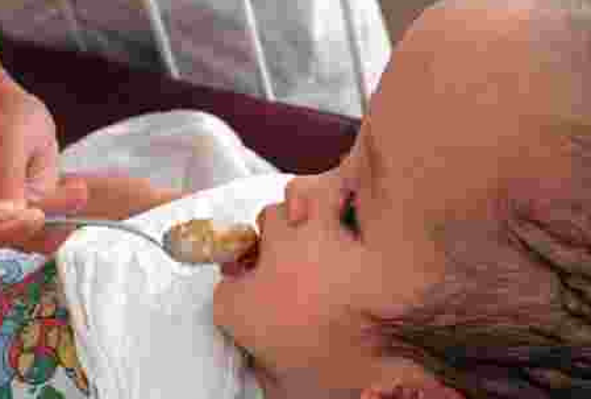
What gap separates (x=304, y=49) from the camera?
4.15 feet

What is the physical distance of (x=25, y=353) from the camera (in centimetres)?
86

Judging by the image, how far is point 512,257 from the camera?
63 cm

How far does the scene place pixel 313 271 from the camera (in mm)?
709

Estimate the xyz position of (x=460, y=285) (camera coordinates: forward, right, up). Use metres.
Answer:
(0.64, 0.09, -0.05)

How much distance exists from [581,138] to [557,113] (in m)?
0.02

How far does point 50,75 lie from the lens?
1268 mm

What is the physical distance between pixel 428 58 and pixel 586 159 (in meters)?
0.12

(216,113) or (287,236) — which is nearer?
(287,236)

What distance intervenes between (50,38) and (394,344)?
0.83 metres

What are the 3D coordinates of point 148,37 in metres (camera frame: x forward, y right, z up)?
(1.33, -0.17, 0.18)

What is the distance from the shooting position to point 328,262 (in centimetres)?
70

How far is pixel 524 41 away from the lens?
63 centimetres

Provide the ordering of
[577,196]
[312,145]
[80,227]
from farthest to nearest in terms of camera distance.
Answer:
[312,145], [80,227], [577,196]

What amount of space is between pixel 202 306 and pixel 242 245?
77 millimetres

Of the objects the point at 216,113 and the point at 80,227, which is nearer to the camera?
the point at 80,227

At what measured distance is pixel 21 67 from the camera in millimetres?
1285

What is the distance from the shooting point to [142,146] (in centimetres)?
112

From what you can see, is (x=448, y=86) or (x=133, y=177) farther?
(x=133, y=177)

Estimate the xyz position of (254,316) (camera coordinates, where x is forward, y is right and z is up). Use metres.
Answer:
(0.74, -0.03, -0.07)

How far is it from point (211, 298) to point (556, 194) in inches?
11.4

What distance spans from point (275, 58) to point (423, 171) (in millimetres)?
646

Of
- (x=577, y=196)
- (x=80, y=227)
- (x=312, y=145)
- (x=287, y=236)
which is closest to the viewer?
(x=577, y=196)
